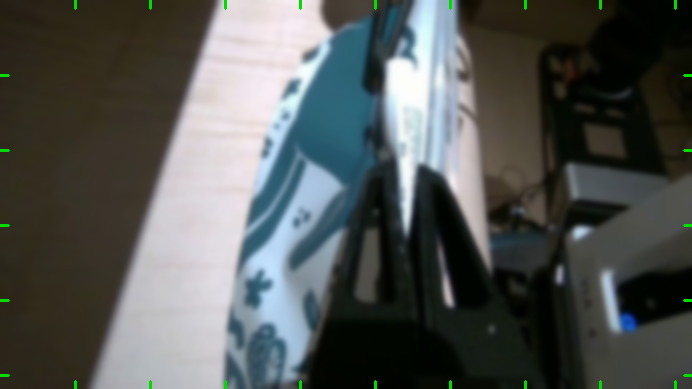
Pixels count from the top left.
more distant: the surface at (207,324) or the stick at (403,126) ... The surface at (207,324)
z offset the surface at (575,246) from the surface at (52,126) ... 8.3 in
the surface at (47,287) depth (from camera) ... 8.5 in
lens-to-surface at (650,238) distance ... 14.0 in
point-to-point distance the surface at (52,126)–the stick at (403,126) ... 9.2 in
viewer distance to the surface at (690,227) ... 12.5 in
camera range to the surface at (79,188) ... 9.5 in
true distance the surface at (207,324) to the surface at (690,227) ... 14.0 in
